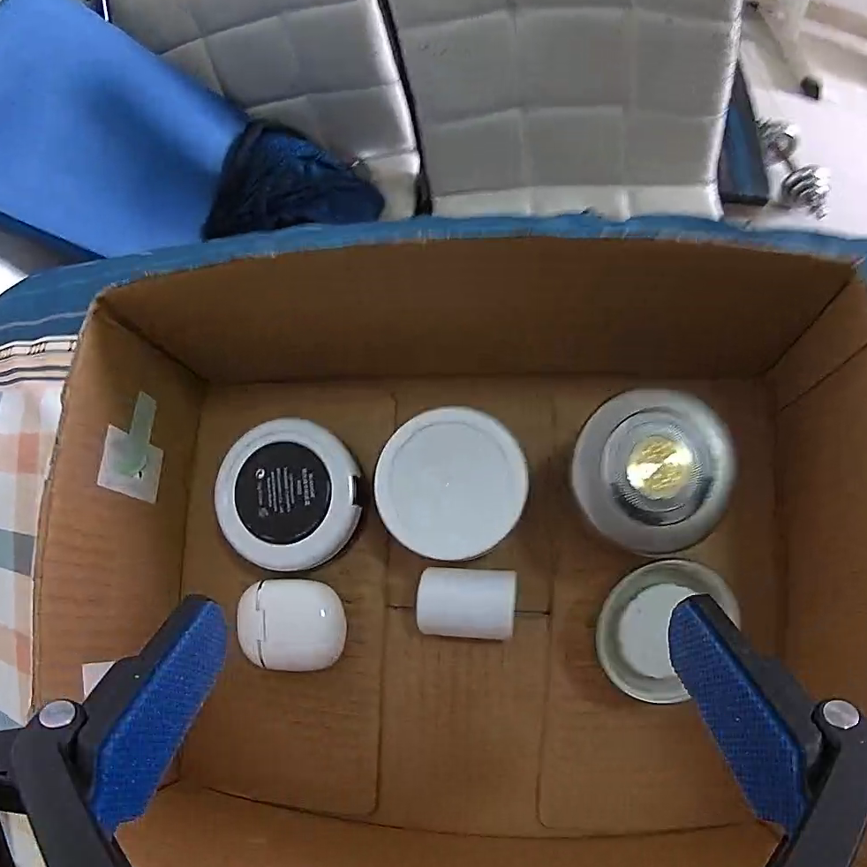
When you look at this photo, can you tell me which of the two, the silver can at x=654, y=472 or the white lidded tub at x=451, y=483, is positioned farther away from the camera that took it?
white lidded tub
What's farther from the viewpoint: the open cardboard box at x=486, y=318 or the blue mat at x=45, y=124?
blue mat
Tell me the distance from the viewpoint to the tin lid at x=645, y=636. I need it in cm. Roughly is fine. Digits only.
21
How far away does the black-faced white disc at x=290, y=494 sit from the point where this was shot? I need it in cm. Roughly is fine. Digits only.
25
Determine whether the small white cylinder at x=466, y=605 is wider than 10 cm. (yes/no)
no
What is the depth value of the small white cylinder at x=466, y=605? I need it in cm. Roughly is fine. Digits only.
23
